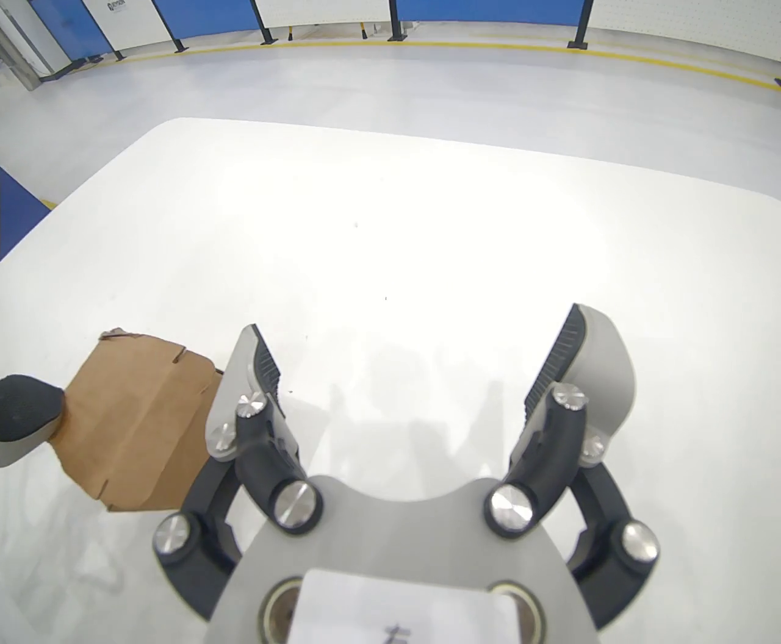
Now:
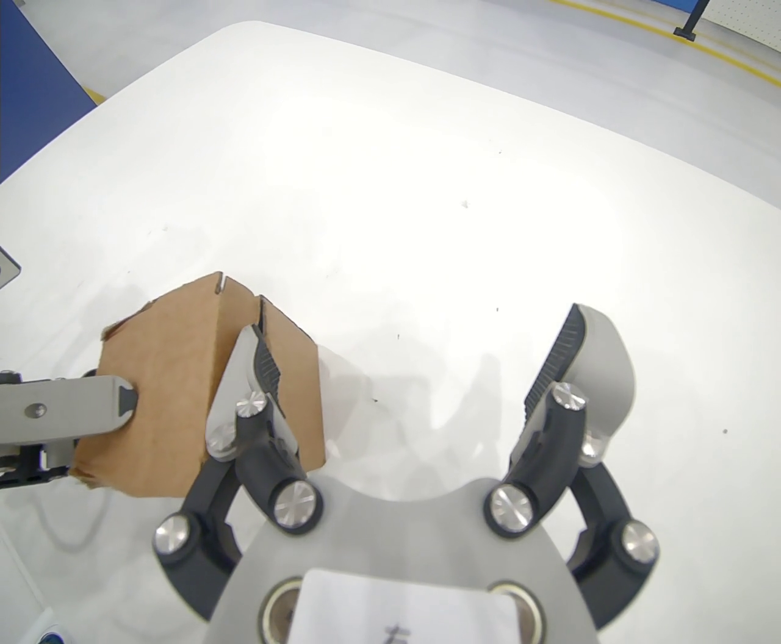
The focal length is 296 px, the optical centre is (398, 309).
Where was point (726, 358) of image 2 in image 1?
[583, 295]
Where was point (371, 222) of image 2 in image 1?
[282, 256]
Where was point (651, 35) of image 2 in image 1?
[550, 54]
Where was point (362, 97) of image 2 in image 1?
[270, 162]
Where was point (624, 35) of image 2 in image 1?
[524, 61]
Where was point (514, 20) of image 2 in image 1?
[426, 70]
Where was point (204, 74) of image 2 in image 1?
[140, 169]
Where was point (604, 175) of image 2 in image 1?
[467, 179]
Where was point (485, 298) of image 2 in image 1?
[376, 294]
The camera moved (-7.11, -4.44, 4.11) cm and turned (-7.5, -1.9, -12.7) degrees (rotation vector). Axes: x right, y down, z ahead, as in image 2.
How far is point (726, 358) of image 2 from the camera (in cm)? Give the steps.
In image 1: (583, 295)
Lens distortion: too large to triangulate
Estimated depth ≈ 20.6 cm
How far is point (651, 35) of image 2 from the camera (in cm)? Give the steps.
In image 1: (550, 54)
Lens distortion: too large to triangulate
Estimated depth ≈ 181.6 cm
